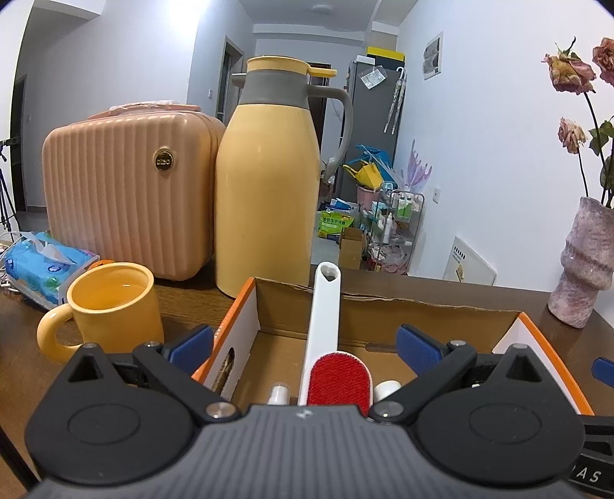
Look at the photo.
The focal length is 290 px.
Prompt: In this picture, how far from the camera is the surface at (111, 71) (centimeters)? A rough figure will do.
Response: approximately 195 cm

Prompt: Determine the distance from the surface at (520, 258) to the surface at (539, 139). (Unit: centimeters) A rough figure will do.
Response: approximately 45 cm

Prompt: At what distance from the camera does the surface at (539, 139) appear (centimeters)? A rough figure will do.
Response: approximately 71 cm

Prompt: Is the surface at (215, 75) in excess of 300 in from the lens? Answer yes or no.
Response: no

